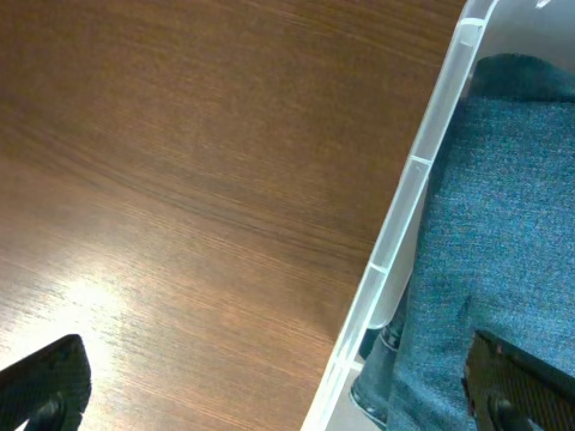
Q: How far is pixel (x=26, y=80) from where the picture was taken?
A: Approximately 333 mm.
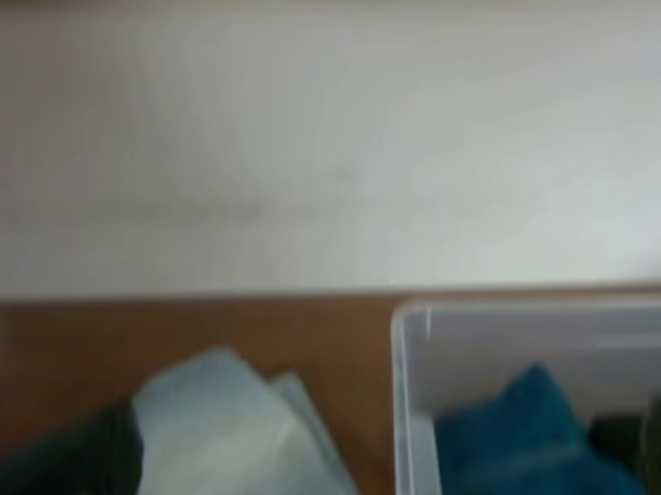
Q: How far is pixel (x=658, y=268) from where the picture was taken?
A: Approximately 664 mm.
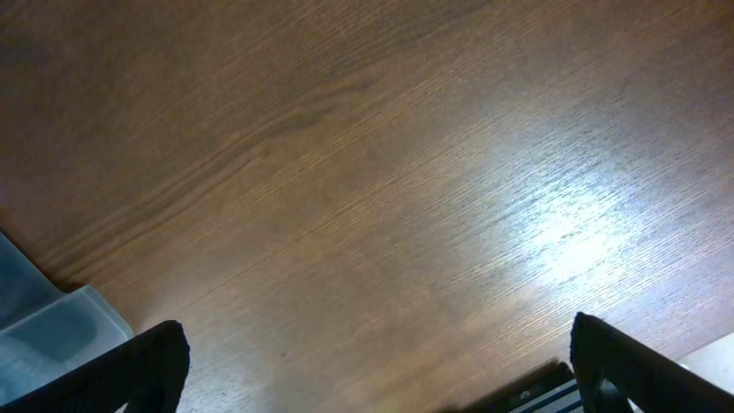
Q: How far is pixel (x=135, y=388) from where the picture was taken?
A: Approximately 76 mm.
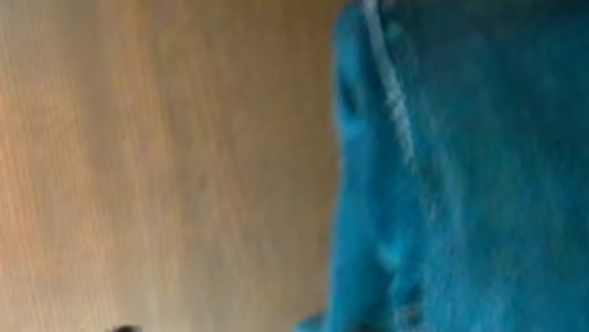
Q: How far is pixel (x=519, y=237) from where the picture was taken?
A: Approximately 188 mm.
